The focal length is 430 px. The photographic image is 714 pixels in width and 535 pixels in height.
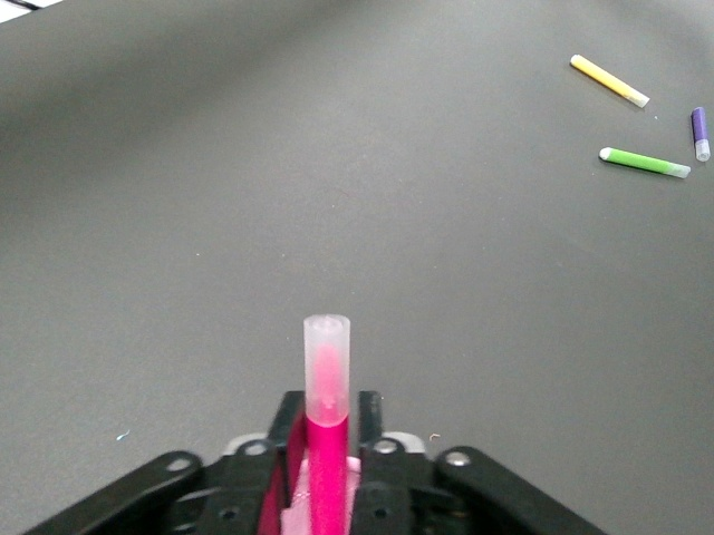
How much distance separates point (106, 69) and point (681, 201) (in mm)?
677

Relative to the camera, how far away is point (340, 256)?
0.369 m

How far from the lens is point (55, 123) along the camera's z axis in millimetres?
371

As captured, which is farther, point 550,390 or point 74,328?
point 550,390

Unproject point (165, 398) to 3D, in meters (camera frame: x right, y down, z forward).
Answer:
(-0.125, 0.081, 0.276)

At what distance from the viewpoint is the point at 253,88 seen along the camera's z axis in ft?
1.504

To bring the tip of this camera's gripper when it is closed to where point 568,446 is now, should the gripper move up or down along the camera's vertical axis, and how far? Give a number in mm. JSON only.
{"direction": "down", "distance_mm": 71}

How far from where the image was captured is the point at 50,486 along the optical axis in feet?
0.780

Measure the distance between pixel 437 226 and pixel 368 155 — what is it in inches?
4.16

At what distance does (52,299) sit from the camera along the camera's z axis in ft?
0.956

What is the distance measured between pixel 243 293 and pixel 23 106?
0.262 m

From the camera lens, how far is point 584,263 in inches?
17.31

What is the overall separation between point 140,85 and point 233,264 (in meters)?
0.226

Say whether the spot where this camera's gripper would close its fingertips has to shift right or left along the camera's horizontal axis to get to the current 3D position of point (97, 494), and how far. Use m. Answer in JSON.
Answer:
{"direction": "left", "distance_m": 0.050}

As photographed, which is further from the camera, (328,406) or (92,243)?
(92,243)

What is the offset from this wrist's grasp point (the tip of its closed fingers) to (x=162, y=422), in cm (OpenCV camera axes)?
(-11.3, 3.2, 10.4)

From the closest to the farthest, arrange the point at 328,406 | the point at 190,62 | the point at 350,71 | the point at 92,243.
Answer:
the point at 328,406 → the point at 92,243 → the point at 190,62 → the point at 350,71

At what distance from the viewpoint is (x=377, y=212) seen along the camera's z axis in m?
0.408

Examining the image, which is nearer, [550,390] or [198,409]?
[198,409]

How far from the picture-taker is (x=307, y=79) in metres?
0.489

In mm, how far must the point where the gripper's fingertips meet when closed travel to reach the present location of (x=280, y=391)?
141

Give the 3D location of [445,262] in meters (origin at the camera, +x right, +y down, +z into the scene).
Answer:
(0.078, -0.009, 0.395)

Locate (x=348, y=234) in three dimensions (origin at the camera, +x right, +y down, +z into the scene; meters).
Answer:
(-0.010, -0.033, 0.384)

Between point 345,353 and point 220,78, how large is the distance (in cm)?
41.2

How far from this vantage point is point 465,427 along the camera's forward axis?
31.5 cm

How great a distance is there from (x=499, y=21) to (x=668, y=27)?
1.483 feet

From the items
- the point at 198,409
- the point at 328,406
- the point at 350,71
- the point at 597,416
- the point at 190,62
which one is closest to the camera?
the point at 328,406
